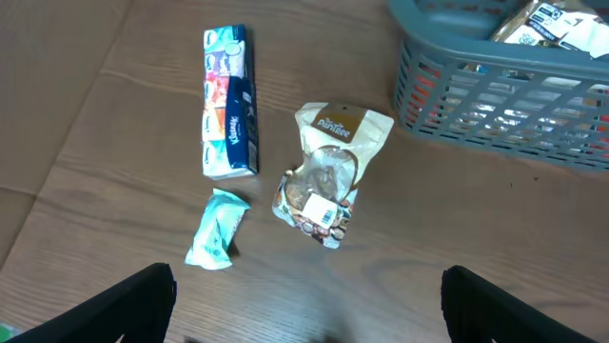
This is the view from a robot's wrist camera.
**Question:** Sweeping your eyes across the image from left to right, which do you reach first, the snack pouch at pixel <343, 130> or the teal packet at pixel <226, 208>?
1. the snack pouch
2. the teal packet
**Answer:** 2

**Question:** If a rail moved the gripper sideways until it reached the snack pouch, would it carry the gripper left or right in the camera image?
1. right
2. left
**Answer:** 1

**Question:** If this image is rotated 90 degrees clockwise, would the teal packet at pixel <226, 208> end up below or above the gripper?
1. above
2. below
**Answer:** 1

